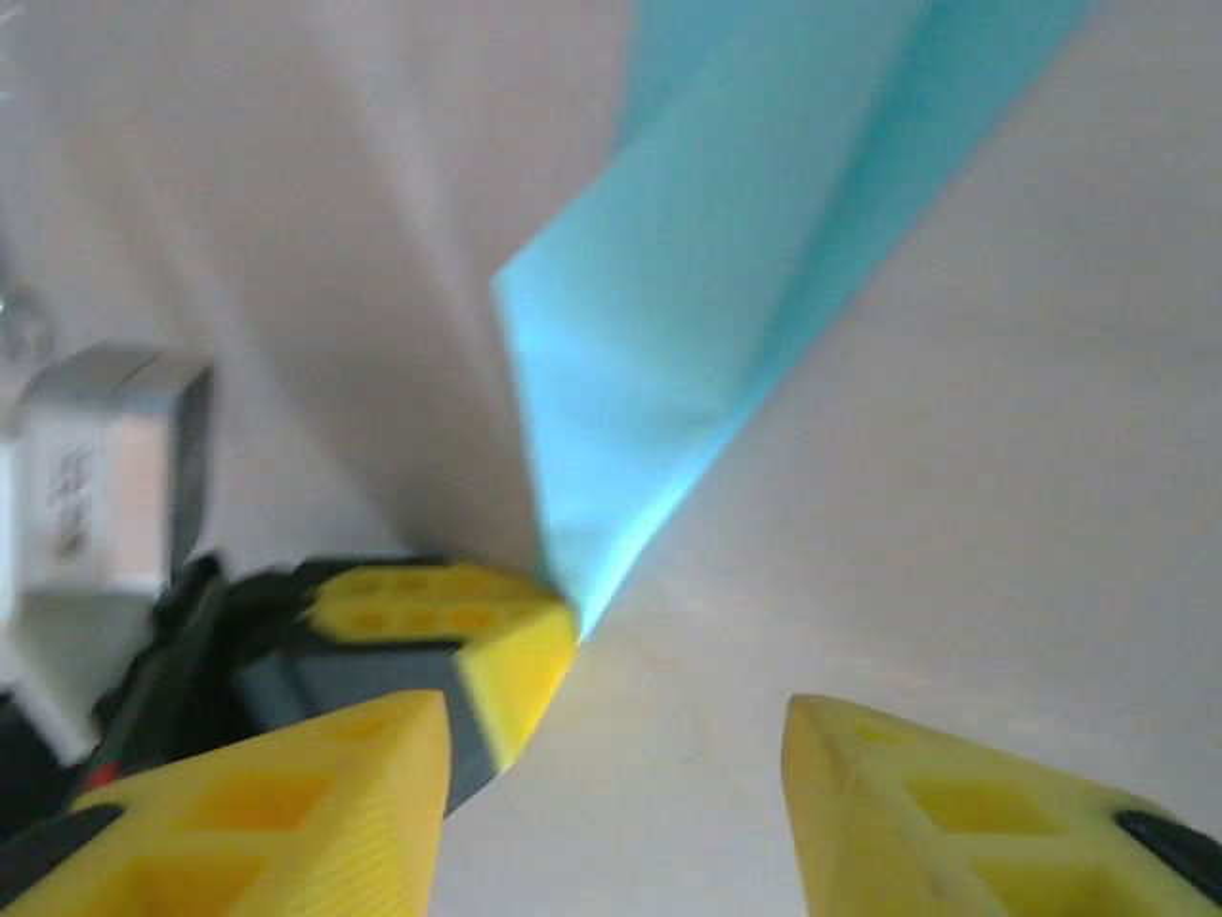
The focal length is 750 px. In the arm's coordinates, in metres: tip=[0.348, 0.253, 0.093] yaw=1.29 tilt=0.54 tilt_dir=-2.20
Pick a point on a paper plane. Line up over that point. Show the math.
Paper plane: at (707, 327)
Spot straight below the gripper: (801, 521)
Gap right in the image: about -0.021 m
Gap up in the image: about 0.040 m
Image right, in the arm's axes = (cos(yaw), sin(yaw)) = (cos(1.29), sin(1.29)) = (0.277, 0.961)
Image up, in the arm's axes = (-sin(yaw), cos(yaw)) = (-0.961, 0.277)
Move = gap right * image right + gap up * image up = -0.021 * (0.277, 0.961) + 0.040 * (-0.961, 0.277) = (-0.044, -0.009) m
Goal = tip + move = (0.348, 0.253) + (-0.044, -0.009) = (0.304, 0.244) m
Length of the move = sqrt((-0.044)^2 + (-0.009)^2) = 0.045 m
Lined up before the move (within 0.02 m)? 0.045 >= 0.02, so no
